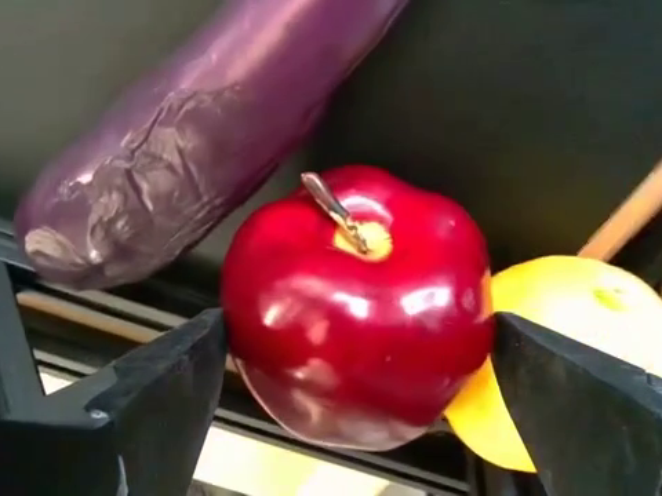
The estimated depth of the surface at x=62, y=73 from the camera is 12.4cm.
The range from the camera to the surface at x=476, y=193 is 13.5cm.
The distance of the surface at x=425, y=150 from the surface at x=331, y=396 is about 7.4cm.
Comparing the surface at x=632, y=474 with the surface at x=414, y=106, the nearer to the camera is the surface at x=632, y=474.
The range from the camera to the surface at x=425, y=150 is 12.9cm.
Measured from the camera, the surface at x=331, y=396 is 9.2cm away.
